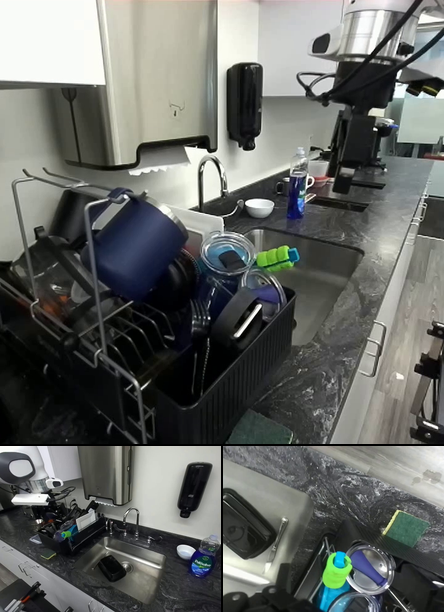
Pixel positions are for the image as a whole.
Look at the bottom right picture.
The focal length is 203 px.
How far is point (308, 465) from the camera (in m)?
0.42
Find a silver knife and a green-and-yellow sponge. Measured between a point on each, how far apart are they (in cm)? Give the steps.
Silver knife: at (280, 532), depth ≈ 63.7 cm
Green-and-yellow sponge: at (408, 528), depth ≈ 47.5 cm
Gap across the image ≈ 32.3 cm
Depth gap = 63.7 − 47.5 = 16.2 cm
Straight-line distance = √(gap across the image² + depth gap²) = √(32.3² + 16.2²) = 36.1 cm
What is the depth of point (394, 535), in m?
0.49
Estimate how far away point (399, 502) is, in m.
0.46
